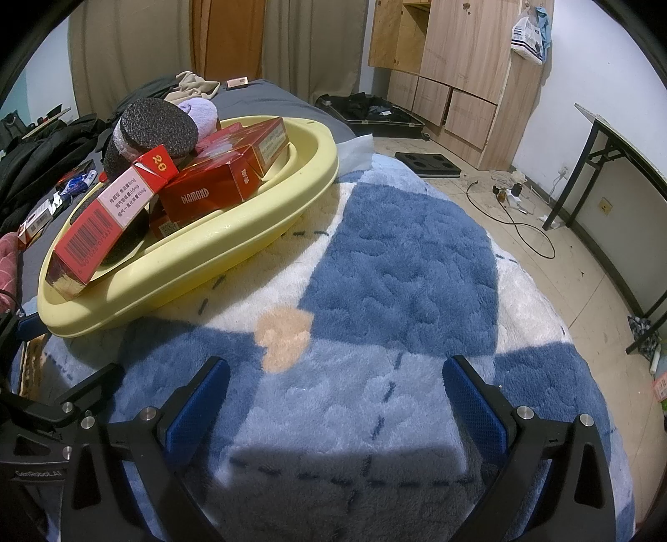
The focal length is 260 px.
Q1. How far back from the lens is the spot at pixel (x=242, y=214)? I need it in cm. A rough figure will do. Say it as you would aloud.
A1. fourteen centimetres

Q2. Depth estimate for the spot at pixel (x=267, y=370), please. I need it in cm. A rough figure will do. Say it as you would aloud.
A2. fourteen centimetres

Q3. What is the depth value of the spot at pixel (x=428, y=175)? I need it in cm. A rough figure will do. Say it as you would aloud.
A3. one hundred twelve centimetres

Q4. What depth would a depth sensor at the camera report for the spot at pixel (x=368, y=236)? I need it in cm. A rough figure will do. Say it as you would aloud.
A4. twenty-one centimetres

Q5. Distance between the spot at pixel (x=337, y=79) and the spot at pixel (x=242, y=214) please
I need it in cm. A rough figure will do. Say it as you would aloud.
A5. two hundred five centimetres

